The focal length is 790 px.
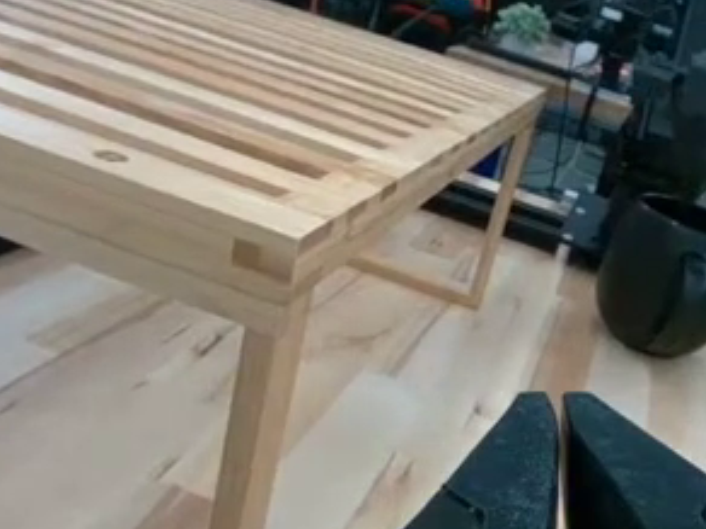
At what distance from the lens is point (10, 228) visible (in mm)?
238

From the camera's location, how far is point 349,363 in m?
0.479

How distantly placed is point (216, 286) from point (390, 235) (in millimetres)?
482

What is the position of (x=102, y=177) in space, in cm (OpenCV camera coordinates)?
(-6.3, -2.2, 21.6)

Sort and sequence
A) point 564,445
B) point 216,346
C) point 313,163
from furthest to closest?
point 216,346 → point 313,163 → point 564,445

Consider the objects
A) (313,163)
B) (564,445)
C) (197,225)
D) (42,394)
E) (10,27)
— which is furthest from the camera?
(42,394)

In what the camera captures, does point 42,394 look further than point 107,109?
Yes

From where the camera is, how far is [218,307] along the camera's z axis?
212mm

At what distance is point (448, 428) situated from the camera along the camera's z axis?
1.411ft

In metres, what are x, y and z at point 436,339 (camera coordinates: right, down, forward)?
(0.057, 0.051, 0.527)

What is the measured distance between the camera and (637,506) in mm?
68

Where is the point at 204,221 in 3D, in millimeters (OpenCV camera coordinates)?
(-36, -11, 207)

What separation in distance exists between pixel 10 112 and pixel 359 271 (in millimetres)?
378

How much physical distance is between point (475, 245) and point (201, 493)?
0.413 metres

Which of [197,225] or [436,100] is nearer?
[197,225]

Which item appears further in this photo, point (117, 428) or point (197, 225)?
point (117, 428)

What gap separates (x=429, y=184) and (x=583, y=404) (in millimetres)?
202

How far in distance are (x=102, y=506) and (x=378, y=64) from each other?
26.7 centimetres

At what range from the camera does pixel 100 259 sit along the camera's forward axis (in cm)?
22.5

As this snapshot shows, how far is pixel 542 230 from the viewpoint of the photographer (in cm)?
73.9

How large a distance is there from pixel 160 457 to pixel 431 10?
11.506 ft

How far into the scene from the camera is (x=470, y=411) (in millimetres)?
452

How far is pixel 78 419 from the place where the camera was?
1.306 ft
